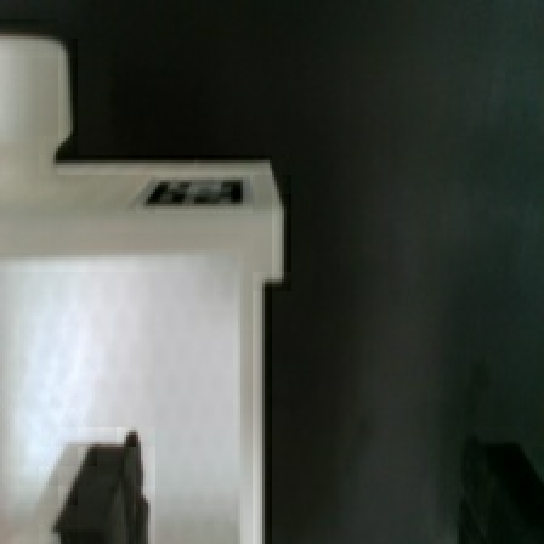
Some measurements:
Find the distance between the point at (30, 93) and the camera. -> 0.079m
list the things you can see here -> white object, square marker, gripper fingers, dark surface
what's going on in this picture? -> a blurry close-up of a white object with a black and white square marker on it, against a dark surface, with dark gripper fingers at the bottom.
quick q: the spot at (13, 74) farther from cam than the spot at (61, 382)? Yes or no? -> no
